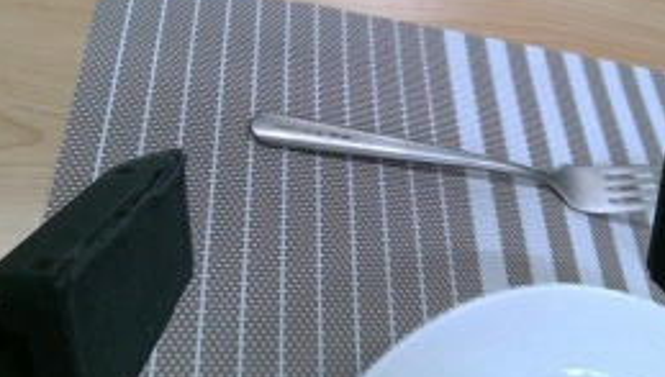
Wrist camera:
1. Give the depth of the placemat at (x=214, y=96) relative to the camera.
218 millimeters
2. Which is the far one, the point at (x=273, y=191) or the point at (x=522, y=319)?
the point at (x=273, y=191)
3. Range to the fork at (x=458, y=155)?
228 millimeters
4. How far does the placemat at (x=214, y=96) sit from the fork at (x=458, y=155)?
101 millimeters
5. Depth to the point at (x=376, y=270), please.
203 millimeters
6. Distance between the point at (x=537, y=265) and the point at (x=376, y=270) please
69 millimeters
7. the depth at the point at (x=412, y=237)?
212 millimeters
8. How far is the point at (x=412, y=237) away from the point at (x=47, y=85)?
143 millimeters
